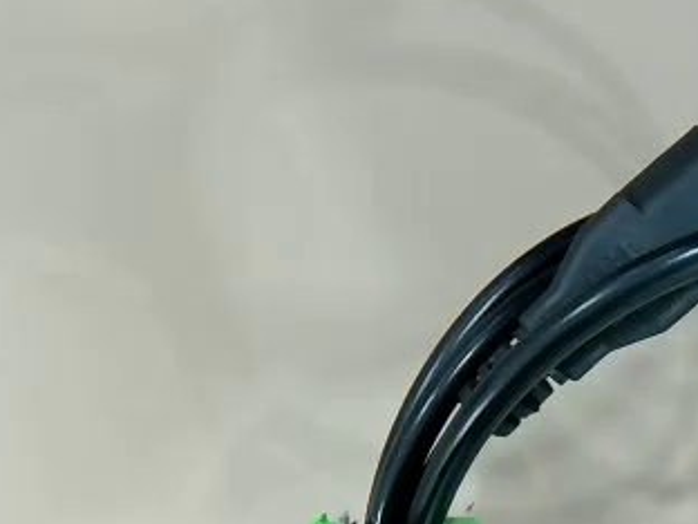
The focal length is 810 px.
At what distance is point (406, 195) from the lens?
0.24m

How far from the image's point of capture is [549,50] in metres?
0.22

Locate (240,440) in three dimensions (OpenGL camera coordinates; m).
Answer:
(-0.036, -0.058, -0.261)

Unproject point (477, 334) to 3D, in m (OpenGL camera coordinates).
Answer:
(0.021, -0.012, -0.133)

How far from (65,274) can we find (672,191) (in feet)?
0.67

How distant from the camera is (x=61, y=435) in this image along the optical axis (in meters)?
0.27

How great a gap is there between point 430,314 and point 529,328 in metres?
0.11

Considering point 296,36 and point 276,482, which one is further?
point 276,482

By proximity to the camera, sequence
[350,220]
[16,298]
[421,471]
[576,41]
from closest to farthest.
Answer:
[421,471], [576,41], [350,220], [16,298]

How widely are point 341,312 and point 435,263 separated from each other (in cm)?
3.3

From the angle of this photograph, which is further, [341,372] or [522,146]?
[341,372]

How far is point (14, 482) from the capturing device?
28.2 centimetres

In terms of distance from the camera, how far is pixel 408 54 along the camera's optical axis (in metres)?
0.23

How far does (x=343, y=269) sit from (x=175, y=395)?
0.235ft

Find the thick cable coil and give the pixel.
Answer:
(672,209)

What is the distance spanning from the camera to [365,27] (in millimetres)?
232

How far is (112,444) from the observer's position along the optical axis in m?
0.27

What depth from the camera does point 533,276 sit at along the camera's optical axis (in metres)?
0.13
